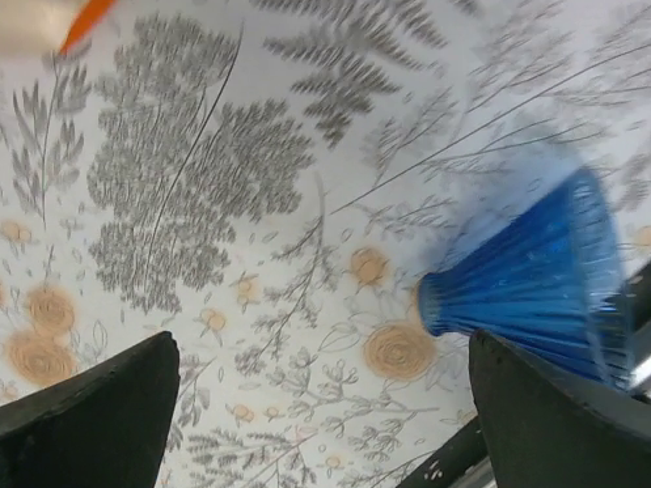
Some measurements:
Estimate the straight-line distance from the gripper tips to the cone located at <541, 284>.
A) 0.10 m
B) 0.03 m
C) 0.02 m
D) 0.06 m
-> A)
